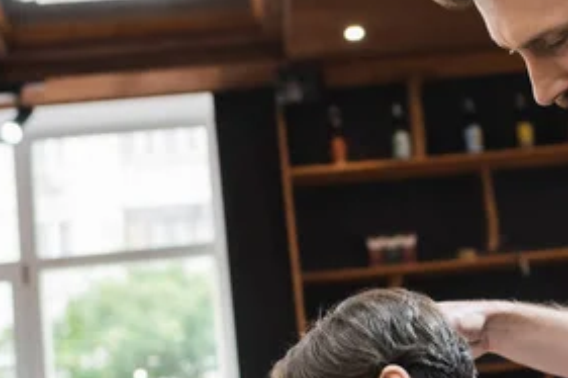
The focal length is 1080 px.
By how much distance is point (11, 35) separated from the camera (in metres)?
5.16

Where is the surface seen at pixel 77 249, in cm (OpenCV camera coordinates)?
(-111, 33, 601)

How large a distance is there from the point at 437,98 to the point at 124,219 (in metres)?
1.84

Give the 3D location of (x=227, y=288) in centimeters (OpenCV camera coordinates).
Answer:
(-29, 51, 567)

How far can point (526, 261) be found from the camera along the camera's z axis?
5193 mm

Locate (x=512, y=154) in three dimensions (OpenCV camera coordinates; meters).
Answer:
(1.13, -0.17, 5.30)

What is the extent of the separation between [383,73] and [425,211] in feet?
2.46

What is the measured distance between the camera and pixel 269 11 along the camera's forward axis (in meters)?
4.95

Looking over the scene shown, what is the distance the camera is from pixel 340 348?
135 cm

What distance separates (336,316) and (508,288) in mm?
4278

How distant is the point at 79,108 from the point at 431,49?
195 cm

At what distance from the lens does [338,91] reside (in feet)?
18.8

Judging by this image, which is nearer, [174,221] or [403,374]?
[403,374]

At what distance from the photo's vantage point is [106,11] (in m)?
5.09

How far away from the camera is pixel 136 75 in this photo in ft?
17.3

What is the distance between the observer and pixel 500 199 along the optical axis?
18.6ft

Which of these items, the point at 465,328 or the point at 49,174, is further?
the point at 49,174

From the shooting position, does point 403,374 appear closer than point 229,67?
Yes

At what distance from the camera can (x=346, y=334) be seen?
4.48ft

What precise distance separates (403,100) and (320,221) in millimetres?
775

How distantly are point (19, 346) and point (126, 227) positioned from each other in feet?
2.78
